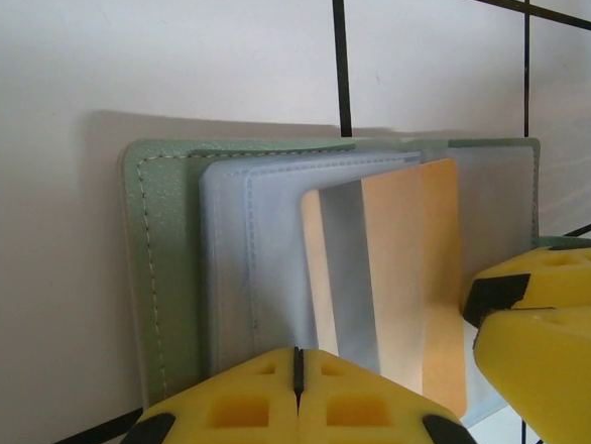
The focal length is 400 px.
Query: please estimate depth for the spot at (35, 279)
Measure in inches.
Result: Somewhere near 2.7 inches.
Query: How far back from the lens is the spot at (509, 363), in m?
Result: Roughly 0.091 metres from the viewpoint.
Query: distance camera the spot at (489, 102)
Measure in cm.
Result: About 14.6 centimetres.
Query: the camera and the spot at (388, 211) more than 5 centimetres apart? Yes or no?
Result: yes
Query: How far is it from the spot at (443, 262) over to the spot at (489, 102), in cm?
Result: ~6.5 centimetres
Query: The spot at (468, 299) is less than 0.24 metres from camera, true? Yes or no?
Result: yes
